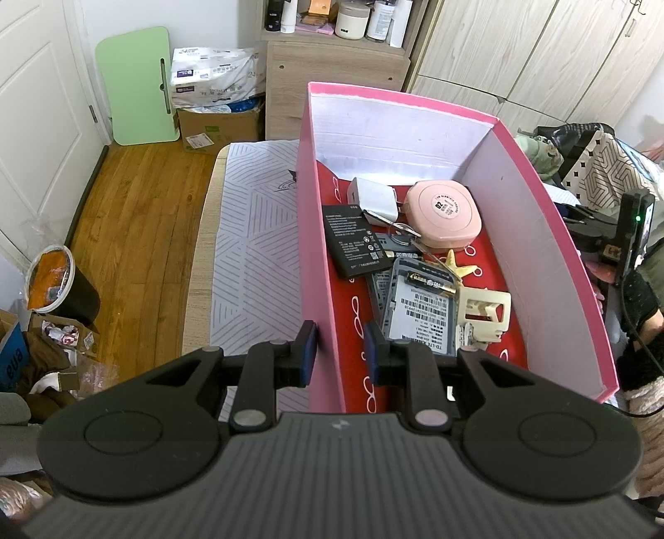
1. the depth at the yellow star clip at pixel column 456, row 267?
27.7 centimetres.
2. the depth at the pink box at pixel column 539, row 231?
24.0 centimetres.
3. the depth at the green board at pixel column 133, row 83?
100.9 centimetres.
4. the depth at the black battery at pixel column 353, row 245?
24.4 centimetres.
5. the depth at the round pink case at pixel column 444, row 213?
28.6 centimetres.
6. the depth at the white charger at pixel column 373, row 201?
28.2 centimetres.
